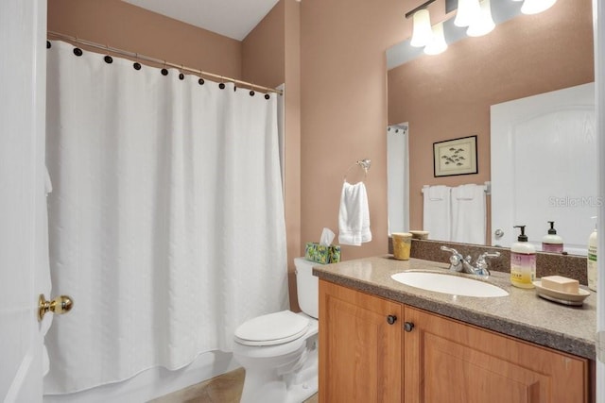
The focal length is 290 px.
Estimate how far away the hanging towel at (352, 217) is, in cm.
165.9
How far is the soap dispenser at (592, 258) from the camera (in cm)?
86.5
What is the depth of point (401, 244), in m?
1.414
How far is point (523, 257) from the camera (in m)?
0.951
